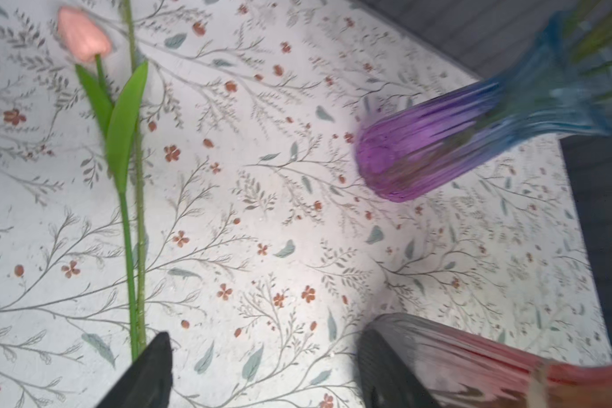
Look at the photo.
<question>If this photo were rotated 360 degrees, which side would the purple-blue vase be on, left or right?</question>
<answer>Right</answer>
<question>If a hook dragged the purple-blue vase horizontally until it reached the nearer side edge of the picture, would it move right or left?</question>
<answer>Right</answer>
